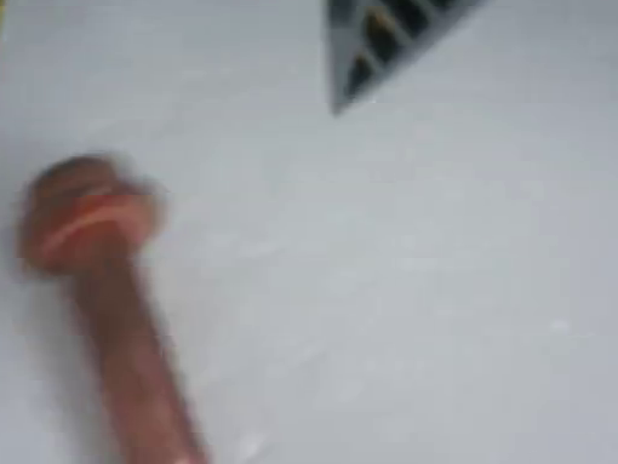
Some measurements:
Prompt: How far back from the lens is the surface at (453, 62)? [mm]
Response: 151 millimetres

Prompt: Give me the depth of the surface at (313, 74). [mm]
Response: 153 millimetres

Prompt: Give an estimate of the distance between the surface at (110, 152) and the surface at (295, 131). [mm]
Response: 57 millimetres

Prompt: Tell me the distance from the viewpoint to the surface at (130, 139). [mm]
Response: 164 millimetres

